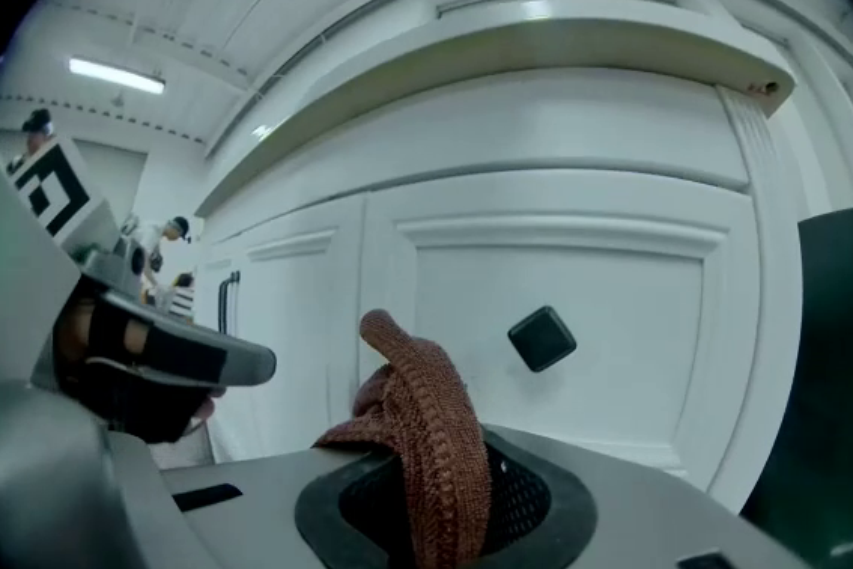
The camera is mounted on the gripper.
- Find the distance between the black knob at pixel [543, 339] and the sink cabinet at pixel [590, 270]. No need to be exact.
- 5 cm
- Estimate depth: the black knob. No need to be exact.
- 11 cm
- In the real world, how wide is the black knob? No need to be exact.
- 3 cm
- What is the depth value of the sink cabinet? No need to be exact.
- 12 cm
